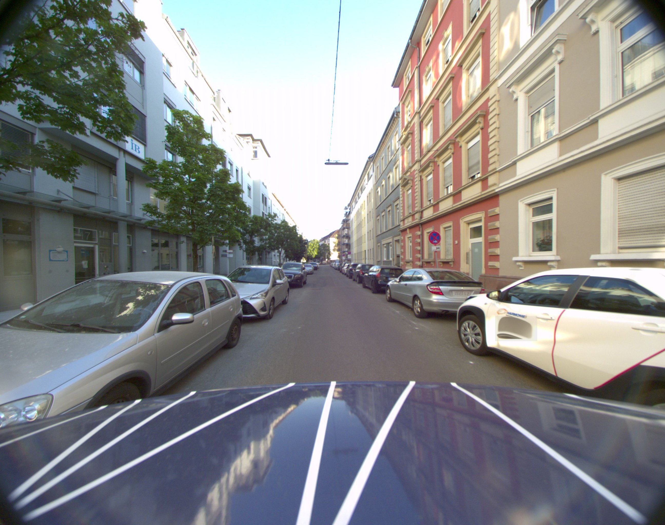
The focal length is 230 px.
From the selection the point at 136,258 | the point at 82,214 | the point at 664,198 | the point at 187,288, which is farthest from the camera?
the point at 136,258

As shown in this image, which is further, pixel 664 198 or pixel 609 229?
pixel 609 229

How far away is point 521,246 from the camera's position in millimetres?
8070

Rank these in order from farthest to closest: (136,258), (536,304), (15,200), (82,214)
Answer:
(136,258) > (82,214) > (15,200) > (536,304)

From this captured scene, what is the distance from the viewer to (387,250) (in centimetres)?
2564

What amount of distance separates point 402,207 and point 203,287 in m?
18.7

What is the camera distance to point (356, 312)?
7830mm

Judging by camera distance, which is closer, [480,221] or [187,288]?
[187,288]

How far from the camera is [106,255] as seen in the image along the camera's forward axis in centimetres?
1278

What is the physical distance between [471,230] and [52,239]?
1708cm

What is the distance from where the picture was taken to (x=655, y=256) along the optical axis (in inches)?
195

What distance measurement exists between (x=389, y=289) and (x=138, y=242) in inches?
516

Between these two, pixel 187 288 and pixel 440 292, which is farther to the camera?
pixel 440 292

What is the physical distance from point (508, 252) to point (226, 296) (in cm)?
964

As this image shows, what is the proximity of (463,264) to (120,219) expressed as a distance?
625 inches

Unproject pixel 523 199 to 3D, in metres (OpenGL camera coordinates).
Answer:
(6.49, 2.25, -7.98)

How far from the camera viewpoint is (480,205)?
10176 mm

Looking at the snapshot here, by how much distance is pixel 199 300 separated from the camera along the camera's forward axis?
3.48 metres

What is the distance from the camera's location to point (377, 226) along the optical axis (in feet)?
100

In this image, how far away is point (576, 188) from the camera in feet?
20.7

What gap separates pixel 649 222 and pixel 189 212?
12.6m

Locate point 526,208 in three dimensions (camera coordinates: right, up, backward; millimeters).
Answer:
(6541, 1912, -7947)

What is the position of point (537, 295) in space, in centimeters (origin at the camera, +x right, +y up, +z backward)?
(256, -38, -295)
